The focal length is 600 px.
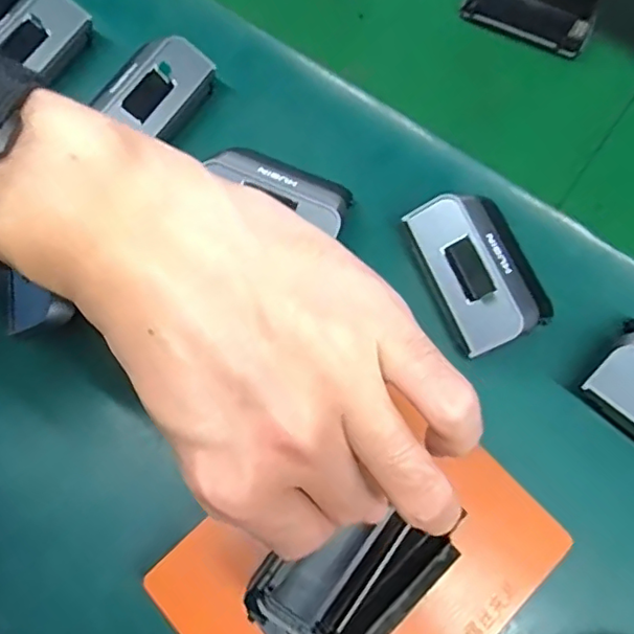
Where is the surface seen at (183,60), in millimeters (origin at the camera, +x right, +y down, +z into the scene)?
(-70, -135, 307)

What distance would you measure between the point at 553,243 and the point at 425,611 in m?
0.177

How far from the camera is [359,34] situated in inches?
13.96

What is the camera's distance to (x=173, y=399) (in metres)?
0.162

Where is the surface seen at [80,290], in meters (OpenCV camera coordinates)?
(-0.070, -0.008, 0.175)

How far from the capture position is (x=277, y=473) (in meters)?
0.159

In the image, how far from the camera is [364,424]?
0.533 feet

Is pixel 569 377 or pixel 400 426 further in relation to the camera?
pixel 569 377

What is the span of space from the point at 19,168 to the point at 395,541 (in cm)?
19.0

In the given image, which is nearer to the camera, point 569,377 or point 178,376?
point 178,376

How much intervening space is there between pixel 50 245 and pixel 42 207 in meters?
0.011

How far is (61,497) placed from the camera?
0.914 ft

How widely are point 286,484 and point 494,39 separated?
304 mm

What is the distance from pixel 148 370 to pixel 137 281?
2.5cm

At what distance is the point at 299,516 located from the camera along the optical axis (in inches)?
6.95

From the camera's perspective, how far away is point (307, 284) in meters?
0.170

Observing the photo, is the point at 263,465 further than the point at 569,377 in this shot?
No

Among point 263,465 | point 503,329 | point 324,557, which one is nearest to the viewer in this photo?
point 263,465

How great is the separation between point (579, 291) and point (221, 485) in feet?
0.685

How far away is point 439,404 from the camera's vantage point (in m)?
0.158

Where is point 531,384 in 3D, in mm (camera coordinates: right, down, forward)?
(102, 32, 286)

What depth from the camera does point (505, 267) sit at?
10.68 inches

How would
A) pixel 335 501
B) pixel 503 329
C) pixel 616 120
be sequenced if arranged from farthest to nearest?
pixel 616 120
pixel 503 329
pixel 335 501
